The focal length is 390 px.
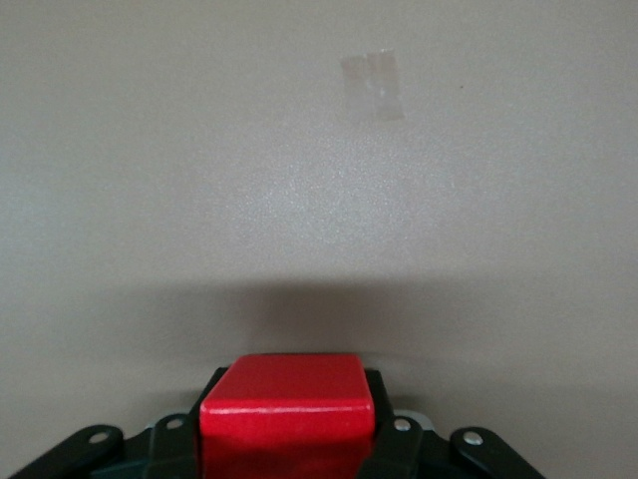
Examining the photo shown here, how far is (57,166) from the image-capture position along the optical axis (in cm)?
16.5

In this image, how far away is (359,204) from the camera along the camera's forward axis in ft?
0.528

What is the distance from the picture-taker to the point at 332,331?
160mm

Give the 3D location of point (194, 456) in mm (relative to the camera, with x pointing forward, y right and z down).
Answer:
(94, -31, 52)

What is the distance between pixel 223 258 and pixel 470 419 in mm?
121

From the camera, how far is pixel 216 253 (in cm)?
16.2

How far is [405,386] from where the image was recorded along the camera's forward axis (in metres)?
0.158

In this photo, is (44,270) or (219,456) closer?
(219,456)

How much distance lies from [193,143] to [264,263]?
0.060m

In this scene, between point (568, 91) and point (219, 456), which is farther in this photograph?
point (568, 91)

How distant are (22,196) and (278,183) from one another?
11.1 centimetres

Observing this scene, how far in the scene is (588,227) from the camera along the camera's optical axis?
0.158 meters

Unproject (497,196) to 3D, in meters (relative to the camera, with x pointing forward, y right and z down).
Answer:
(0.159, 0.073, -0.020)

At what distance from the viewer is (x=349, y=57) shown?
16.3cm

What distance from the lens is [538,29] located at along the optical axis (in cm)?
16.1

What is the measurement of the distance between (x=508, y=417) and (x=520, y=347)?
0.029m

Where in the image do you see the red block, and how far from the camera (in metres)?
(288, 409), 0.108 metres

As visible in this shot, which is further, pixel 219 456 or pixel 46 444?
pixel 46 444
